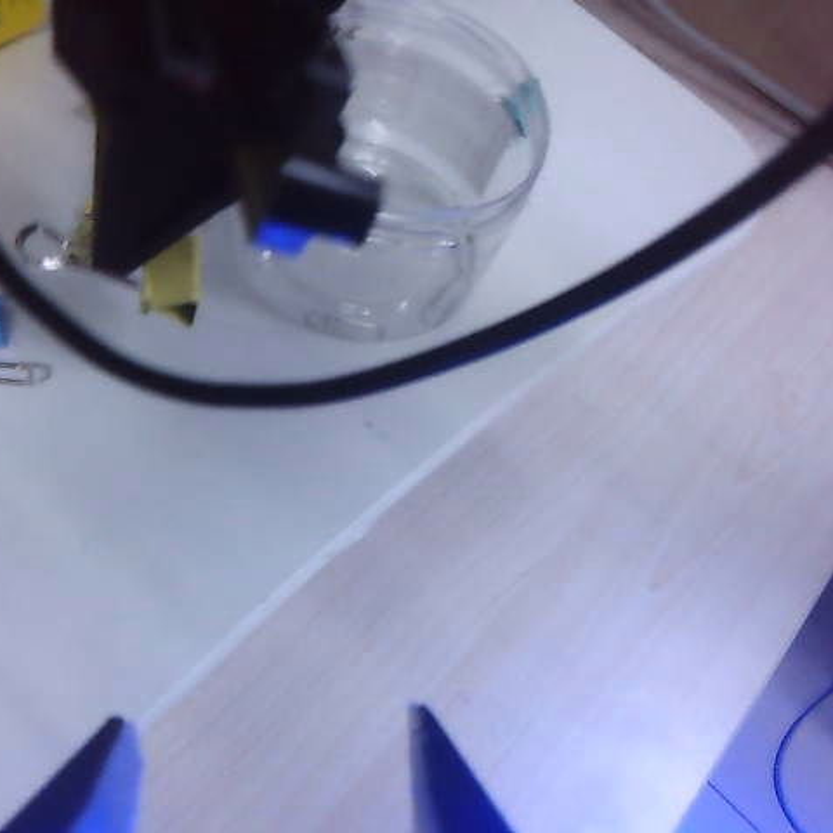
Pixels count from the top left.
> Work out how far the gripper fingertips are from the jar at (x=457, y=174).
It's 0.281 metres.
